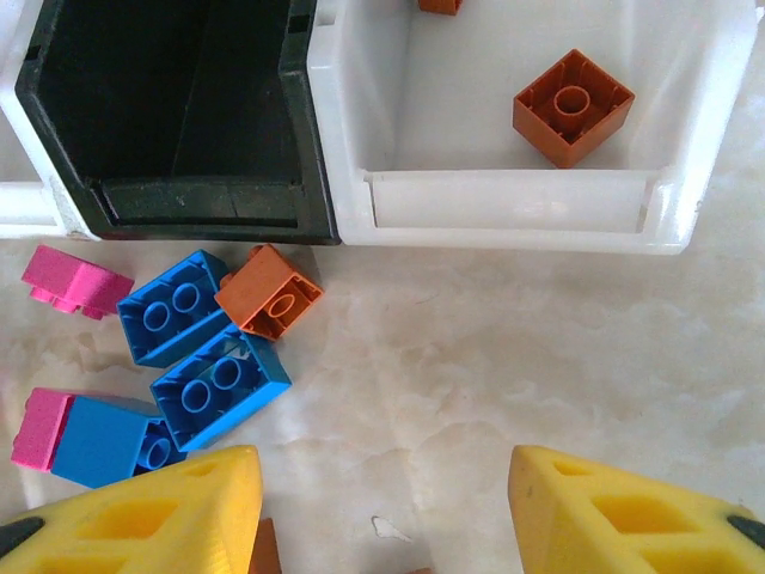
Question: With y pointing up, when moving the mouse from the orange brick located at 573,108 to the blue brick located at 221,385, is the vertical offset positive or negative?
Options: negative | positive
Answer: negative

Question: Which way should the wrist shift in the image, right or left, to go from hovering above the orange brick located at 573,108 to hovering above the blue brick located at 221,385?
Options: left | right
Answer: left

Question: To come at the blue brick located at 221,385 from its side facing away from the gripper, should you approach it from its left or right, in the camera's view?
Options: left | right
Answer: left

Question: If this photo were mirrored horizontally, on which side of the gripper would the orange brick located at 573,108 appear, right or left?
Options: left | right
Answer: left

